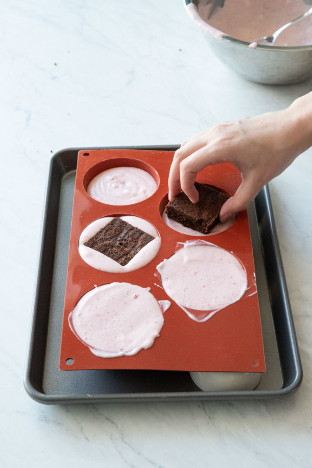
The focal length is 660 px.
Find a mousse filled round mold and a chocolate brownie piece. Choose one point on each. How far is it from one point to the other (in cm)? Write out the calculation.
Mousse filled round mold: at (117, 320), depth: about 59.4 cm
Chocolate brownie piece: at (119, 241), depth: about 64.5 cm
Gap in the image plane: about 7.0 cm
Depth gap = 64.5 - 59.4 = 5.1 cm
Straight-line distance = sqrt(gap in the image plane^2 + depth gap^2) = sqrt(7.0^2 + 5.1^2) = 8.7 cm
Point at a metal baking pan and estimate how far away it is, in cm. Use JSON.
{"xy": [146, 380], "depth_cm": 59.2}
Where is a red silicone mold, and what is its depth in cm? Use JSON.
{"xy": [178, 327], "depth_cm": 58.6}
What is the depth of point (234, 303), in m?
0.60
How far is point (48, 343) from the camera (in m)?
0.62
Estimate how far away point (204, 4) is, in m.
0.80
